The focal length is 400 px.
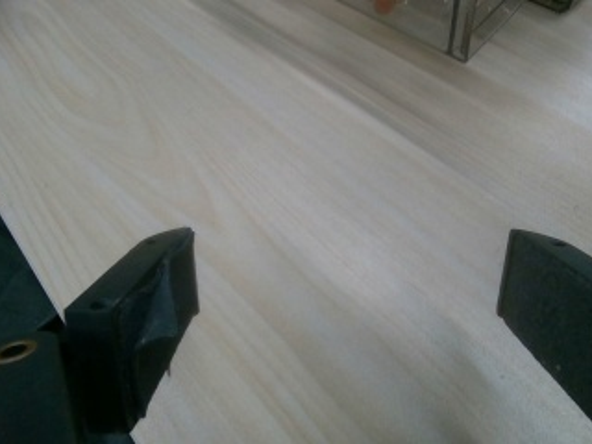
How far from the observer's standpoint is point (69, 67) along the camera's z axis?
0.699ft

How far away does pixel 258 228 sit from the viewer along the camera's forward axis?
15.0cm

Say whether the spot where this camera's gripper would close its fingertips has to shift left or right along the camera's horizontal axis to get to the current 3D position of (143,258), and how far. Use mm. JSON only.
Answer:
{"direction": "left", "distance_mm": 43}

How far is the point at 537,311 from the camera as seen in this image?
8.1cm

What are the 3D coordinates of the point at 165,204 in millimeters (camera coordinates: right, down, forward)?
(-52, -7, 161)

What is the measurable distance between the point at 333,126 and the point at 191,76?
0.256 feet

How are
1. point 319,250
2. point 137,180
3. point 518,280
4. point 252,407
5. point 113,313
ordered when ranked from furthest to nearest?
1. point 137,180
2. point 319,250
3. point 252,407
4. point 518,280
5. point 113,313

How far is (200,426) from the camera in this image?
121 mm

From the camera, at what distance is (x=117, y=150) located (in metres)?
0.179

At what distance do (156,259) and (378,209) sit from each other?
0.088 m

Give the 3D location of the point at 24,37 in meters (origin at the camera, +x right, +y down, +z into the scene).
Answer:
(-0.154, -0.105, 0.232)

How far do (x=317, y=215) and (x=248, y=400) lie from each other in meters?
0.066

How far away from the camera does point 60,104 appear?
0.655 feet

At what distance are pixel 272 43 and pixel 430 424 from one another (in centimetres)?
17.6

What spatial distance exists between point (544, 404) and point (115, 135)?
191 millimetres

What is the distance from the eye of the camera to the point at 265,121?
0.174m

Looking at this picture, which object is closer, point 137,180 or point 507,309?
point 507,309

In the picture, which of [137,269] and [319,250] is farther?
[319,250]

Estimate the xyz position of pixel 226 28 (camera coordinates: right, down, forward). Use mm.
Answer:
(-36, -100, 209)

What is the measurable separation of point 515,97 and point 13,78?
0.245 metres

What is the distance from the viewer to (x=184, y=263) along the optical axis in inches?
3.51

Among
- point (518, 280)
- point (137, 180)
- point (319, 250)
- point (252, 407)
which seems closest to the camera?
point (518, 280)

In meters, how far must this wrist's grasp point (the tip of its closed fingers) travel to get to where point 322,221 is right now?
0.036

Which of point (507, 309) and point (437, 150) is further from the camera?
point (437, 150)

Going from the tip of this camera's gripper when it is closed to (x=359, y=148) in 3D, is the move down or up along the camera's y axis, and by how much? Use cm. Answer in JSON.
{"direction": "up", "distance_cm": 3.6}

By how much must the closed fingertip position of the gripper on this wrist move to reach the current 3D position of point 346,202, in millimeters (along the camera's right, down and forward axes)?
(6, -14, 37)

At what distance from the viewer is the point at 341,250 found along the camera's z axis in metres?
0.140
